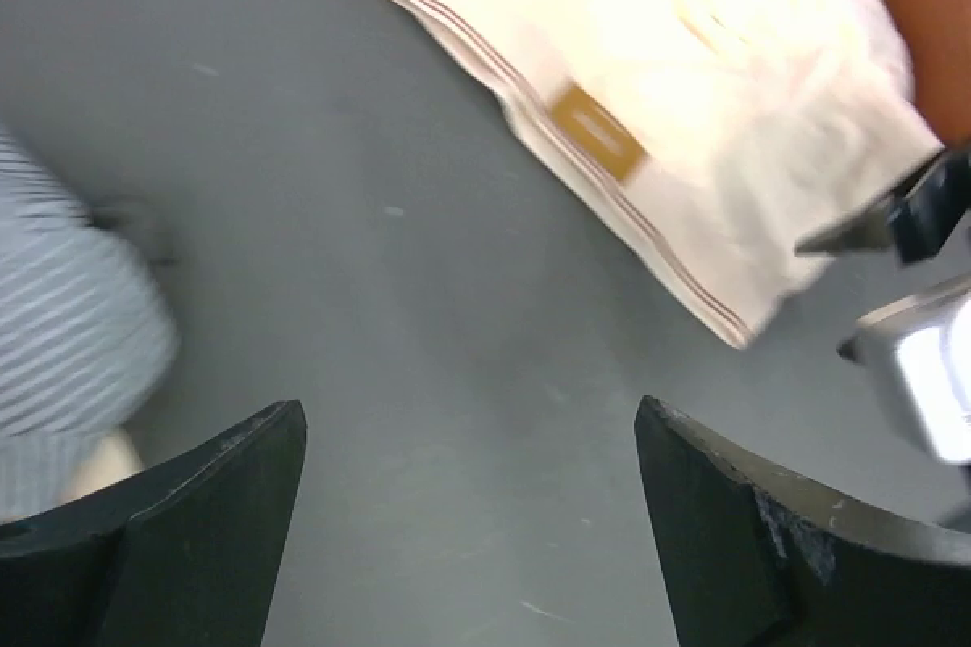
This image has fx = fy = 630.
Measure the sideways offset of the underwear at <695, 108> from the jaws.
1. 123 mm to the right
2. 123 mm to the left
1. 123 mm to the right
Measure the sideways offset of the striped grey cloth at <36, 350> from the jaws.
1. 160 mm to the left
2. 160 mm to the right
1. 160 mm to the left
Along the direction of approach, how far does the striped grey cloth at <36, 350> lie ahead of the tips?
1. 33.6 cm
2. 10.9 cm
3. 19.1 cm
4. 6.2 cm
4. 6.2 cm
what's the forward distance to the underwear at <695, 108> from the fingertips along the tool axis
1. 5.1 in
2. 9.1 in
2. 9.1 in
